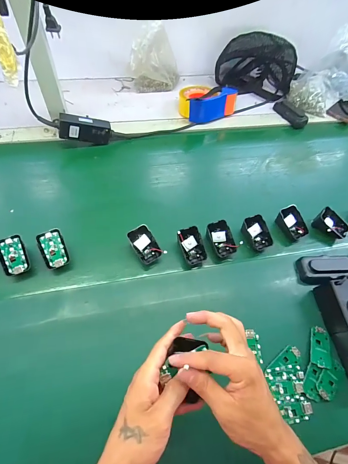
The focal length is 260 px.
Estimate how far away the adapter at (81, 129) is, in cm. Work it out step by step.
Endpoints: (58, 125), (111, 134)
Real size: about 12.8 cm
Size in the image = sqrt((111 - 58)^2 + (134 - 125)^2) = 54 px
Distance from the camera = focal length * real size / size in the image = 260 * 12.8 / 54 = 61.6 cm
